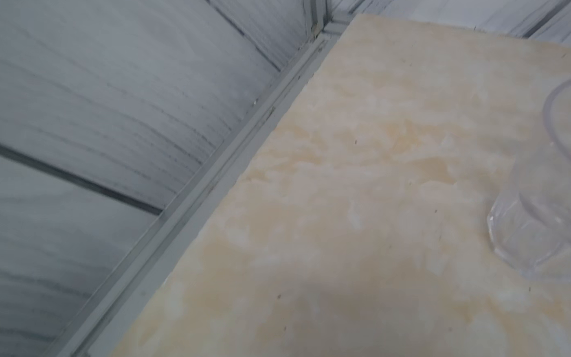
**Question:** 100 millimetres — is the spot at pixel (172,84) closer than that to the camera?
**Answer:** nope

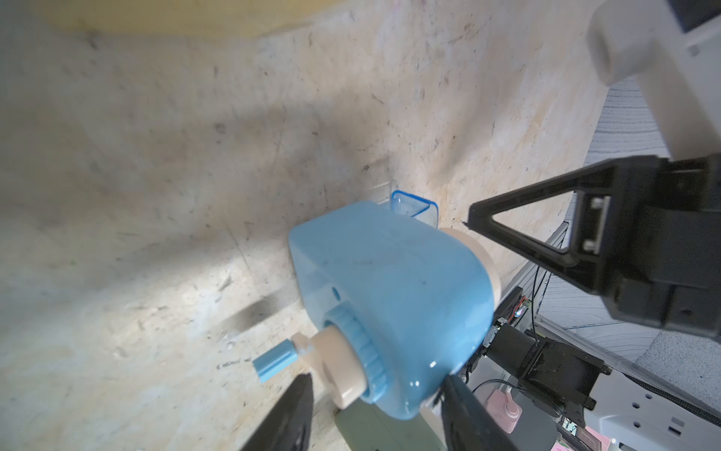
**Question:** 300 millimetres — is the spot at pixel (416,129) closer than that to the camera?
**Answer:** yep

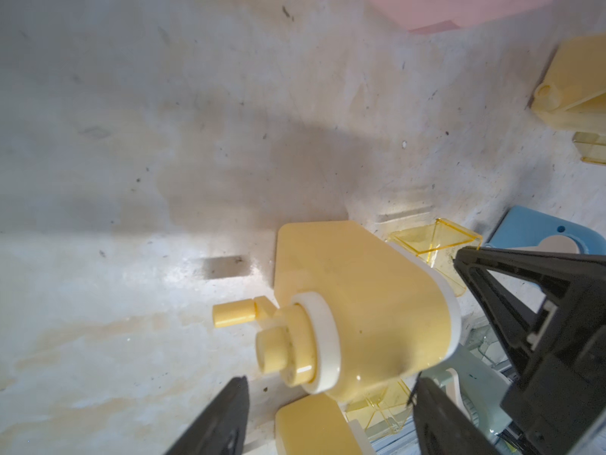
**Question:** 58 millimetres — is the spot at pixel (39,20) closer than that to the camera?
**Answer:** nope

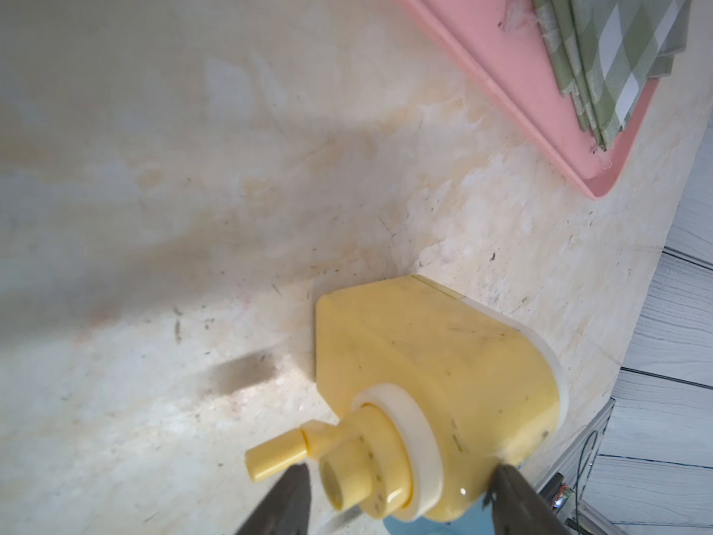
**Question:** 50 millimetres — is the spot at pixel (367,452) closer than that to the camera?
**Answer:** nope

